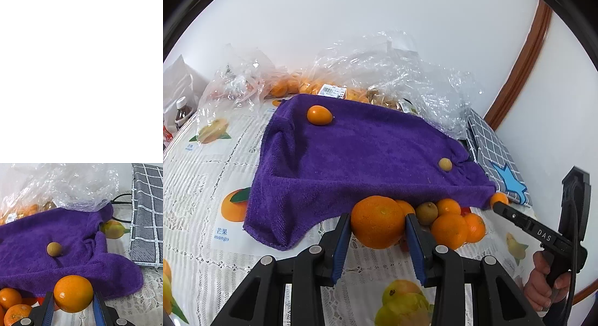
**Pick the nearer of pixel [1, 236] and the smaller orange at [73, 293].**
the smaller orange at [73, 293]

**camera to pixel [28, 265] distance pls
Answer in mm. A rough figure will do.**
around 223 millimetres

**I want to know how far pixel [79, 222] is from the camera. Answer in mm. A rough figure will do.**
around 295 millimetres

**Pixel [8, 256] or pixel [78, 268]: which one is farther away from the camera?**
pixel [8, 256]

